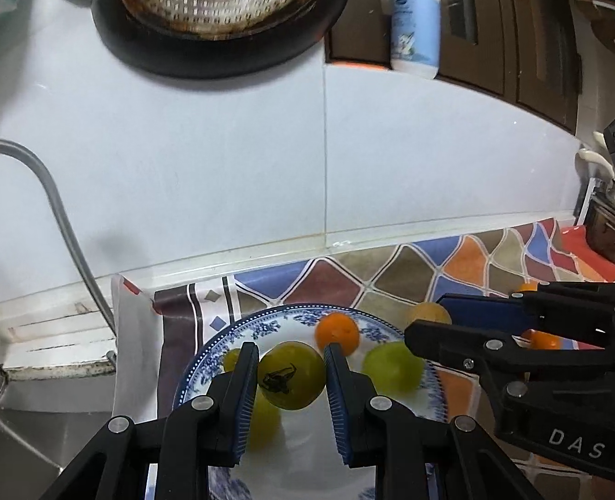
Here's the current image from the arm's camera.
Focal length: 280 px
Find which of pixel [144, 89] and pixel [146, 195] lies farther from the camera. Pixel [146, 195].
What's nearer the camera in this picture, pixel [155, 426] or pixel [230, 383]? Pixel [155, 426].
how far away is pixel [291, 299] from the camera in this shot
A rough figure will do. Around 301 millimetres.
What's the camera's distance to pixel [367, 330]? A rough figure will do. Around 259 millimetres.
